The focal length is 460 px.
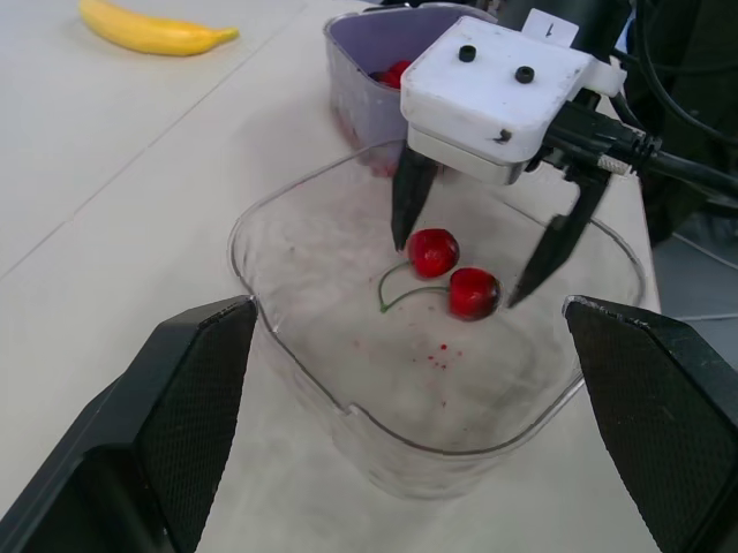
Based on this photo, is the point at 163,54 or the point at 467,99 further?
the point at 163,54

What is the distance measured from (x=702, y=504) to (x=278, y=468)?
17.7cm

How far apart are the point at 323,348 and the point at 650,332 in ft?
0.628

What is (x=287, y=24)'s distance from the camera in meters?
0.552

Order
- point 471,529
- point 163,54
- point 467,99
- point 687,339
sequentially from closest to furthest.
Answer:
point 687,339, point 467,99, point 471,529, point 163,54

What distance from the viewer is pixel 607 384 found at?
8.5 cm

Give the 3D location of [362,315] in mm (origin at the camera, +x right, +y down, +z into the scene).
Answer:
(-5, 22, 265)

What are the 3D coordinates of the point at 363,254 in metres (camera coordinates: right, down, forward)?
(-0.004, -0.015, 0.295)

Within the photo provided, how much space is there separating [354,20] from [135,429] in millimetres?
410

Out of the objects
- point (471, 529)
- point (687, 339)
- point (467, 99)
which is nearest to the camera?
point (687, 339)

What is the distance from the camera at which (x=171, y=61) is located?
471 mm

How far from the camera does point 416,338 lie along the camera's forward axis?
0.256 meters

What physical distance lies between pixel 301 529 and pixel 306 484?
0.71 inches

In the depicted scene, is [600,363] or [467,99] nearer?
[600,363]

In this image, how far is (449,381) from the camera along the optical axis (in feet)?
0.786

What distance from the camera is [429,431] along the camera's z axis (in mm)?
221

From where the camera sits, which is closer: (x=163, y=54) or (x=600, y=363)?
(x=600, y=363)

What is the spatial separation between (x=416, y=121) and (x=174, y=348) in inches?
4.23

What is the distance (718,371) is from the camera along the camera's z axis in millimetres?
64

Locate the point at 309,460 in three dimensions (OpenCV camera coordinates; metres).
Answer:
(-0.028, 0.084, 0.207)

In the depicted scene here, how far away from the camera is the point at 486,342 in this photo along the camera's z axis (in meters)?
0.257

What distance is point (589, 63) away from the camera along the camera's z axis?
0.144 metres

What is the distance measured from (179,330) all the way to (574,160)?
14.3cm
